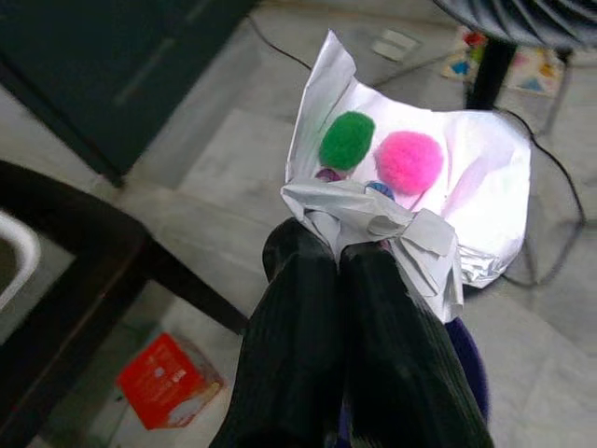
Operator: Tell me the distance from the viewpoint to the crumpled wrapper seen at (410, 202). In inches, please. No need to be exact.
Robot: 5
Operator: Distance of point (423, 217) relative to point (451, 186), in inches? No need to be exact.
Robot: 1
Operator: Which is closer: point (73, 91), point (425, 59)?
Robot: point (73, 91)
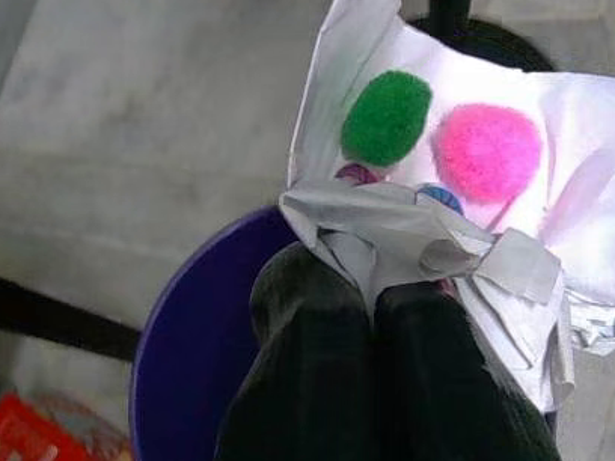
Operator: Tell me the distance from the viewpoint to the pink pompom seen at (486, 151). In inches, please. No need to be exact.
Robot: 5
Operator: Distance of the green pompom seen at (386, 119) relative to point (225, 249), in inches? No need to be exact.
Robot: 13
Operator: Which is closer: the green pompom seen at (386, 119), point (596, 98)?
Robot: green pompom seen at (386, 119)
